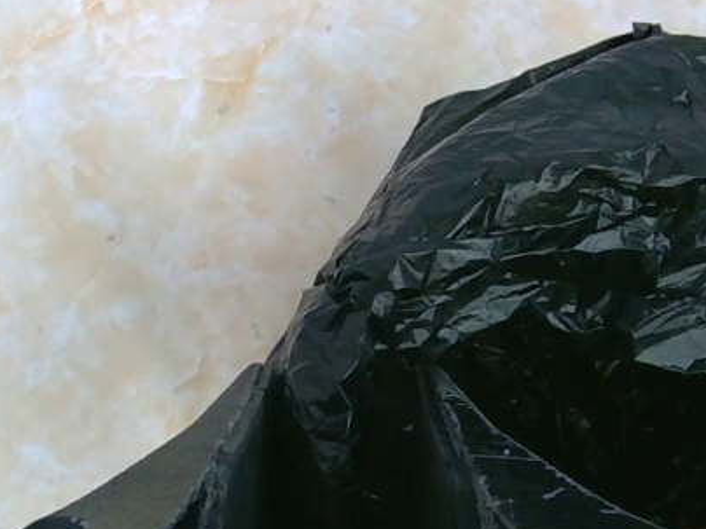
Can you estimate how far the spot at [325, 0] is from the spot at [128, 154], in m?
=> 0.159 metres.
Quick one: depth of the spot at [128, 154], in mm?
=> 437 millimetres.
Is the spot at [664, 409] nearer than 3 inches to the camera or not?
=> No.
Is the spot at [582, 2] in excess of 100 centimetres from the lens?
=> No.
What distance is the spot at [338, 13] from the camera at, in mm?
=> 481 millimetres.
